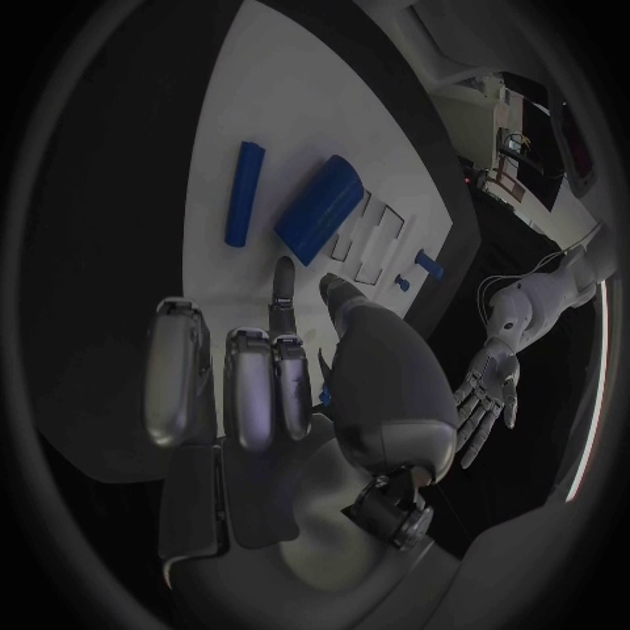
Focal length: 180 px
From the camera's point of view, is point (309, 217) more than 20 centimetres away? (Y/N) N
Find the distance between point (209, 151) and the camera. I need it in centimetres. 7.2 centimetres
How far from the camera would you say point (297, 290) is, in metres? 0.160 metres
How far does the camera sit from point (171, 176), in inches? 2.7 inches
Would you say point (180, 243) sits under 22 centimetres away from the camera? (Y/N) Y
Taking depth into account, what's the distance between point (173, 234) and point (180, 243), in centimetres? 0.7 centimetres
